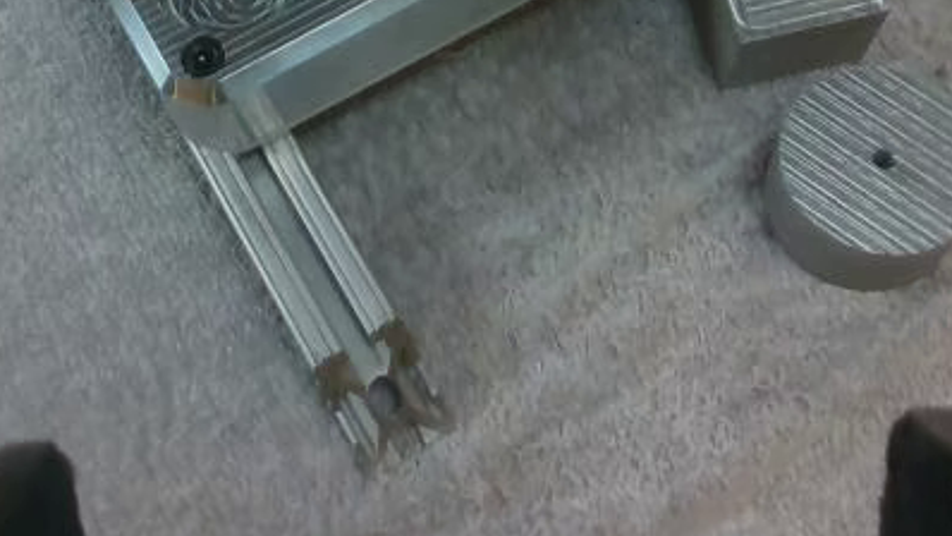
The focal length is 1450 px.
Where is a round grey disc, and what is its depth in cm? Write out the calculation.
Position in the image: (879, 168)
Opposite edges: (841, 286), (910, 79)
Size in the image = √((910 - 841)² + (286 - 79)²) = 218 px
Actual size ≈ 5.2 cm
Depth = focal length × actual size / size in the image = 1450 × 5.2 / 218 = 34.6 cm
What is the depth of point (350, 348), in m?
0.335
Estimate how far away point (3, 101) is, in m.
0.387
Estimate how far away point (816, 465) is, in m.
0.337
